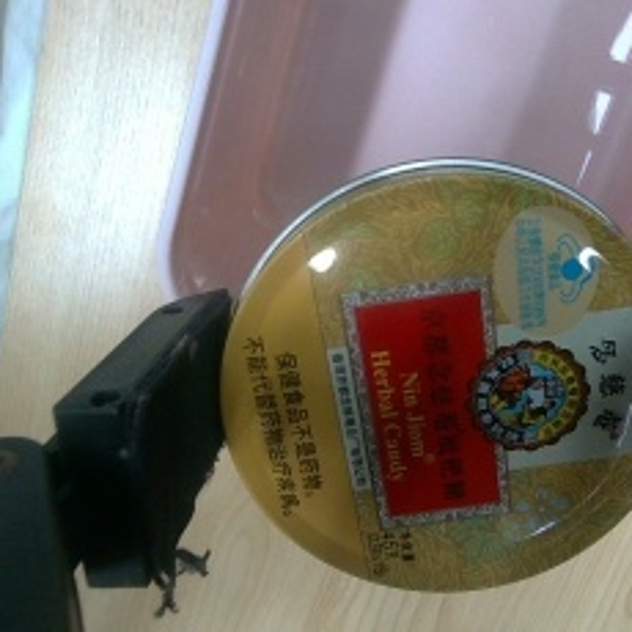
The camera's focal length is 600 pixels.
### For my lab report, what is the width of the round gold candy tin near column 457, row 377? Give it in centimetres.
6.4 centimetres

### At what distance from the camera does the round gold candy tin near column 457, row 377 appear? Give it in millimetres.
84 millimetres

